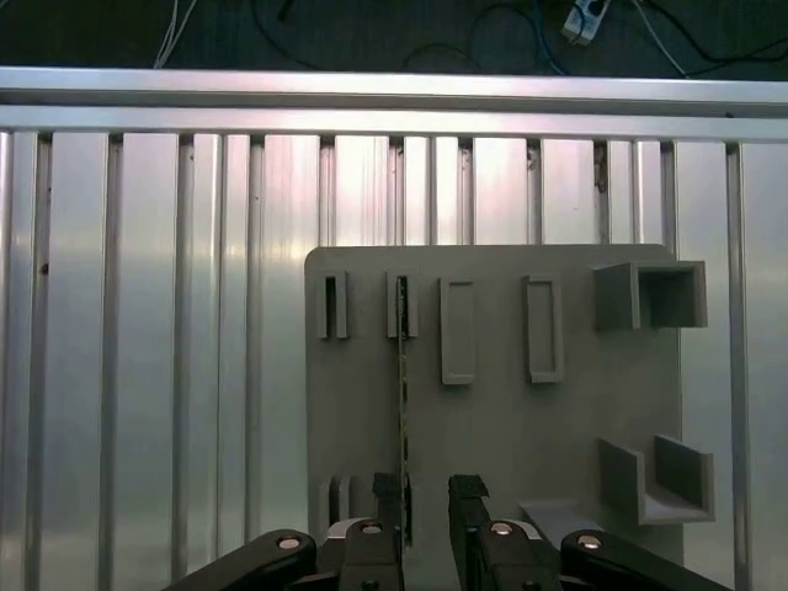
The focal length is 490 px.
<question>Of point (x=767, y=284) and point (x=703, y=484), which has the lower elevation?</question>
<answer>Point (x=767, y=284).</answer>
